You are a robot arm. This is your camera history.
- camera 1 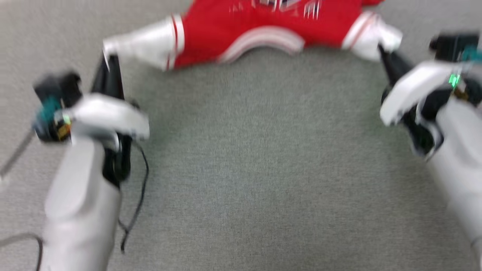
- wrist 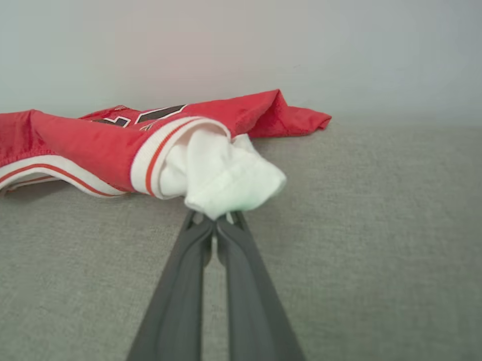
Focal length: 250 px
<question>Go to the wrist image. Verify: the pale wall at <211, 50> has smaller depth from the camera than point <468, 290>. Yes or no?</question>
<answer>No</answer>
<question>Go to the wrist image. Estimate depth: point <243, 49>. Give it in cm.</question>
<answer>37.2 cm</answer>
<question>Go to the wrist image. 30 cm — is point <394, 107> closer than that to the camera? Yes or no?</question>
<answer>No</answer>
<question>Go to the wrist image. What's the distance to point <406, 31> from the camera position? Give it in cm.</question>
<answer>34.0 cm</answer>
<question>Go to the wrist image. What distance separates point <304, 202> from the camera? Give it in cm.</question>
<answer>20.7 cm</answer>
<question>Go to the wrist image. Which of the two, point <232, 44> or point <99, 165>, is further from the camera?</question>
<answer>Point <232, 44></answer>
